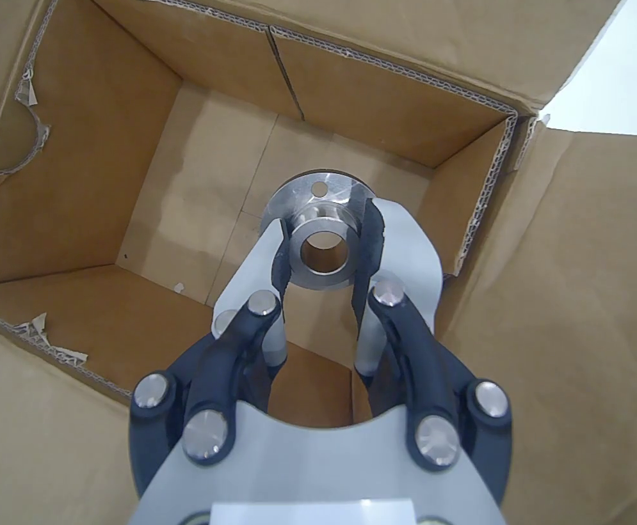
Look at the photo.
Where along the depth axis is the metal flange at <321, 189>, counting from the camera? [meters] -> 0.132 meters
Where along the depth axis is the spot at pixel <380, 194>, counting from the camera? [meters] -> 0.307 meters
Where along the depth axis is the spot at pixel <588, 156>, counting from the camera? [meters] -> 0.124 meters
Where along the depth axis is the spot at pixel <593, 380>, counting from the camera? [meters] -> 0.117 meters
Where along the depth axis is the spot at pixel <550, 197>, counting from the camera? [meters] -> 0.135 meters
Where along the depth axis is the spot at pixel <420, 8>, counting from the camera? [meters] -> 0.122 meters
